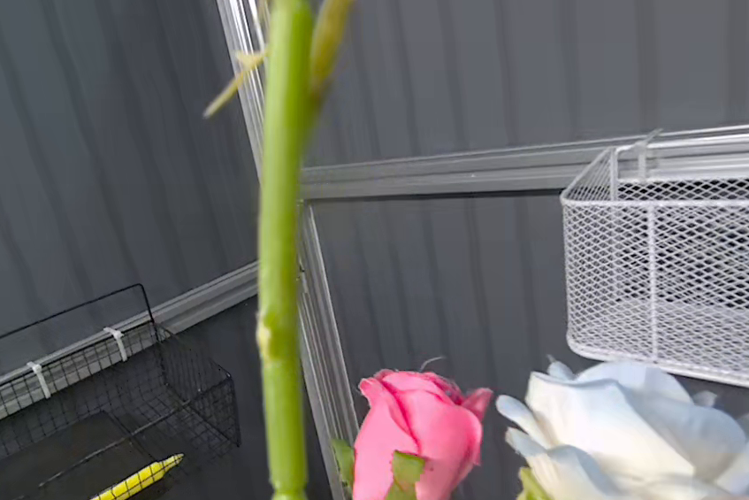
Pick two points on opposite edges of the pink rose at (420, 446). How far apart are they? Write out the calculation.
Real size ≈ 4.7 cm
Opposite edges: (357, 438), (479, 454)
Apparent size = √((479 − 357)² + (454 − 438)²) = 123 px
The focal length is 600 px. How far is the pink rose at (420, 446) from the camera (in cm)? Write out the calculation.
Distance = focal length × real size ÷ apparent size = 600 × 4.7 ÷ 123 = 22.9 cm
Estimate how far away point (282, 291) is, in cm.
7.4
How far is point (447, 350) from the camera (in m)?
0.706
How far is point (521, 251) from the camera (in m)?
0.580
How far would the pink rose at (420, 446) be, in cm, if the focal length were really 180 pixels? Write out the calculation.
Distance = focal length × real size ÷ apparent size = 180 × 4.7 ÷ 123 = 6.9 cm
